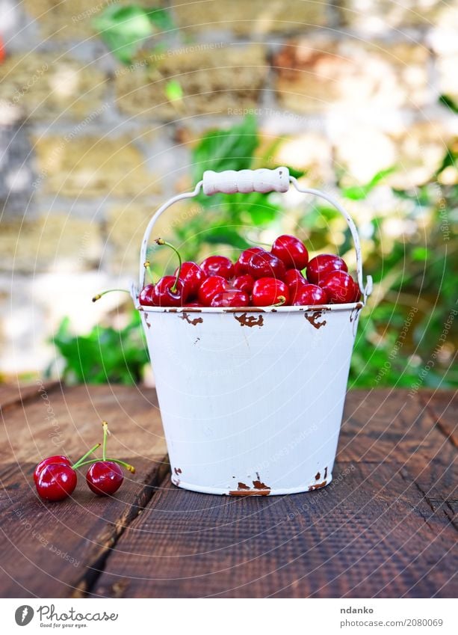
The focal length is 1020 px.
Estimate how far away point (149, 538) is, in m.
0.499
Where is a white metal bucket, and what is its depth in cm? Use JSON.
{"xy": [251, 378], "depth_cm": 56.3}
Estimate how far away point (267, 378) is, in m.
0.562
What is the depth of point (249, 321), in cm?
55.5
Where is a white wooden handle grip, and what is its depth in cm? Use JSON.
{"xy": [246, 181], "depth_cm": 58.9}
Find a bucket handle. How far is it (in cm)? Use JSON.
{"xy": [246, 187], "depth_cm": 59.1}
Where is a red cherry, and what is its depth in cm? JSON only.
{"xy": [56, 482], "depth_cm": 55.8}
